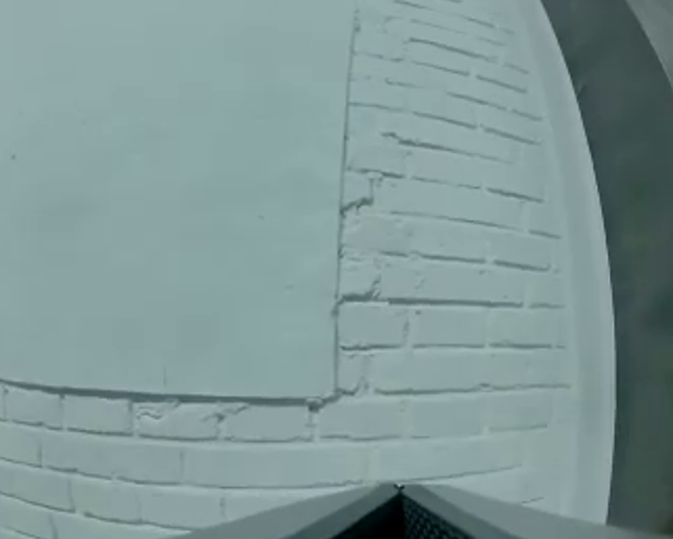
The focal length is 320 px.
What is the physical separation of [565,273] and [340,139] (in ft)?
1.346

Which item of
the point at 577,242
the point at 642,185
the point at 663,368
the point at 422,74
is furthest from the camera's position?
the point at 422,74

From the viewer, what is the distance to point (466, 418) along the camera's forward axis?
38.0 cm

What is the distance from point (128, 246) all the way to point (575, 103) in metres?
0.807

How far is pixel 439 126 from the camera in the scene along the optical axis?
479 millimetres

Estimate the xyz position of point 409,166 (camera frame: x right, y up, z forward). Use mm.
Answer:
(105, 154, 457)

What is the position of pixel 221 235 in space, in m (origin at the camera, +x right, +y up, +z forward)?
(-0.151, 0.046, 0.415)

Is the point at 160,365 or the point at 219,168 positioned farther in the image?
the point at 219,168

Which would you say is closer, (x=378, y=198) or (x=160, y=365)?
(x=160, y=365)

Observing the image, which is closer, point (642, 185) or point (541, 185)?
point (642, 185)

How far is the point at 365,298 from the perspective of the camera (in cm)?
41.0

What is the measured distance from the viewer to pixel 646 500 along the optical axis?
247 millimetres

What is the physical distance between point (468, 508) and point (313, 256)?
0.360 meters

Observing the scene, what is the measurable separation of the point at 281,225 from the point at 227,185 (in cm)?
9.6

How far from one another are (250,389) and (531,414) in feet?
1.330

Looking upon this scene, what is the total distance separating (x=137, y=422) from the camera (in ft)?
1.170

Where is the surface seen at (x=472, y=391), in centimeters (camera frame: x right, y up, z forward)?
(18.8, -16.7, 39.0)

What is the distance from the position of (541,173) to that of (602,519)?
2.000 ft

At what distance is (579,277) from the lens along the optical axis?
1.411 ft

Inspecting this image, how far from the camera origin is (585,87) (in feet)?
1.554

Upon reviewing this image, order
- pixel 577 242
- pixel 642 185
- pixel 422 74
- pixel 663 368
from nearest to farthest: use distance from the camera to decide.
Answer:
pixel 663 368 < pixel 642 185 < pixel 577 242 < pixel 422 74

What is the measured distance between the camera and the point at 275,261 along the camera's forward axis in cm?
41.2

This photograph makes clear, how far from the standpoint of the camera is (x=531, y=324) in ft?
1.366
